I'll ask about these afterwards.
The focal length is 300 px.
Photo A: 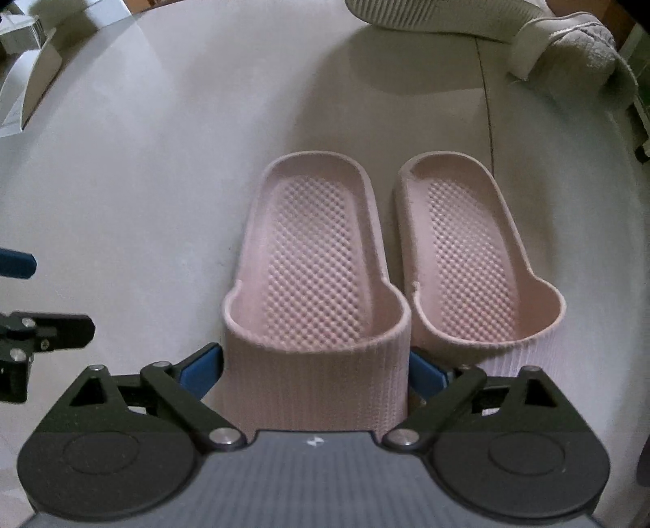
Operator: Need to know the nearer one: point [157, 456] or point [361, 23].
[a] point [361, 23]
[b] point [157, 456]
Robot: b
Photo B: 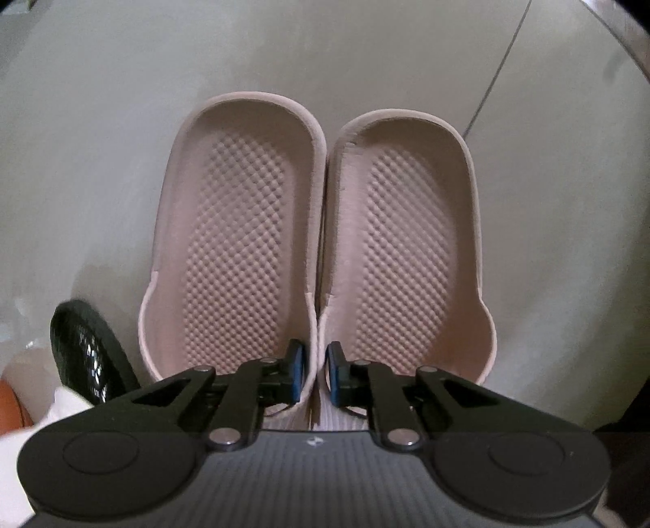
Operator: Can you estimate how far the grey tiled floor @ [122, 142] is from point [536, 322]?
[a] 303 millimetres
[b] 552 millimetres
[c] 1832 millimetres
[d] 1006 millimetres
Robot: a
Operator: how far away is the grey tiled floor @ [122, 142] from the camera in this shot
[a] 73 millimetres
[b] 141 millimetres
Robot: b
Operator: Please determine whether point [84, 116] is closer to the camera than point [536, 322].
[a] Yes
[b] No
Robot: a
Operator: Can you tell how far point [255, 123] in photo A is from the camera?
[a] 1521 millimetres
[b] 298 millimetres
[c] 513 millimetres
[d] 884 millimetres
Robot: b
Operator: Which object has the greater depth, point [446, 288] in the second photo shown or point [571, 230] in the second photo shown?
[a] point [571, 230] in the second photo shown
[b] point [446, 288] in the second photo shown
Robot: a
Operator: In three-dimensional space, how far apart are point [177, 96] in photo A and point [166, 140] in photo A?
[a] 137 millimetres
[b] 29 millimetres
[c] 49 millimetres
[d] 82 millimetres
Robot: d
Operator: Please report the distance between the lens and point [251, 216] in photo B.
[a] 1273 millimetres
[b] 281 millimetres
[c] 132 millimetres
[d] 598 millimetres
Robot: c
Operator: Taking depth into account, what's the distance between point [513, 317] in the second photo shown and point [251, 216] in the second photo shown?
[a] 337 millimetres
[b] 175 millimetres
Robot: b
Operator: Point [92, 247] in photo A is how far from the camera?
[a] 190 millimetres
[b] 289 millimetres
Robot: b
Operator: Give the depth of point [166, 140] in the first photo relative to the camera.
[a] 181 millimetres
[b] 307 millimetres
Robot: b
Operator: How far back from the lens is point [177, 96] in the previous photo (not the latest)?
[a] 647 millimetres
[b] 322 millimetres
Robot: b
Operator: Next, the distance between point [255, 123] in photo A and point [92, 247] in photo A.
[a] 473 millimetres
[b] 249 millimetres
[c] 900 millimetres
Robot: b
